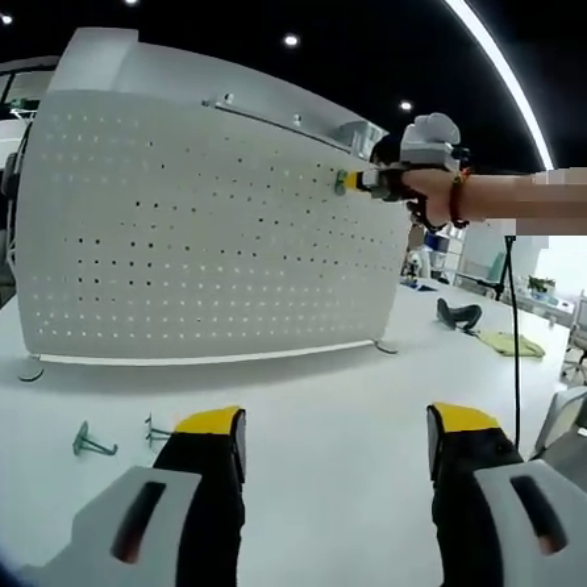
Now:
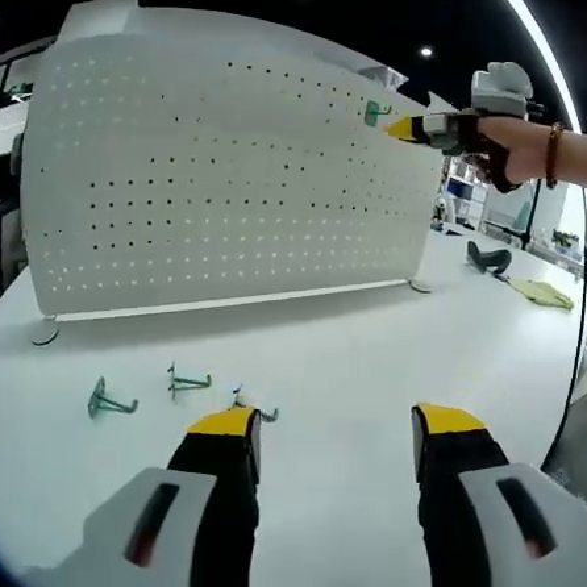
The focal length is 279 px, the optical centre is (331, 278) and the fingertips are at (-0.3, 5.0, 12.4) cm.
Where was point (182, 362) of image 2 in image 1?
[159, 414]
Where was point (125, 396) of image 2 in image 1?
[107, 440]
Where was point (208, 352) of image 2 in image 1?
[183, 405]
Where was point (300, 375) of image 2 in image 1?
[270, 431]
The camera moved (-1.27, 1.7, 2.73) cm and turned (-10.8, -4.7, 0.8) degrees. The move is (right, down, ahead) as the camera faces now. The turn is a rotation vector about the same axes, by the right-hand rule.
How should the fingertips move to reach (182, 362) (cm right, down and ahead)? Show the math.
Same point in image 1: (159, 414)
Lens distortion: too large to triangulate
Depth ≈ 26.3 cm
Right of the camera ≈ -16.3 cm
Down from the camera ≈ 9.1 cm
Offset = (right, down, depth) − fingertips = (-16.3, 9.1, 26.3) − (-0.3, 5.0, 12.4) = (-16.0, 4.1, 13.9) cm
Between the fingers? no
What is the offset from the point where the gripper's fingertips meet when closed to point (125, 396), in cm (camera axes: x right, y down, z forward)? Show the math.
Same point in image 1: (107, 440)
Lens distortion: too large to triangulate
Depth ≈ 19.4 cm
Right of the camera ≈ -19.7 cm
Down from the camera ≈ 11.2 cm
Offset = (right, down, depth) − fingertips = (-19.7, 11.2, 19.4) − (-0.3, 5.0, 12.4) = (-19.4, 6.2, 7.0) cm
Between the fingers? no
